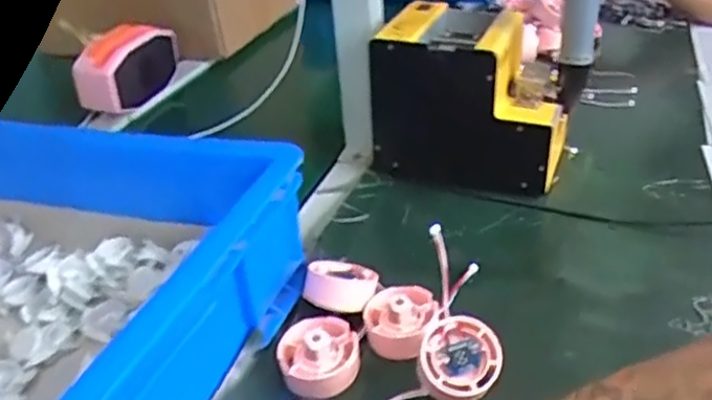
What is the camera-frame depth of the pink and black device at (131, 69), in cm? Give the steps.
Edges: (71, 68), (176, 68)
Actual size across the view ≈ 13.8 cm
Size in the image = 176 - 71 = 105 px
Focal length ≈ 690 px
Distance = focal length · actual size / size in the image = 690 · 13.8 / 105 = 90.7 cm
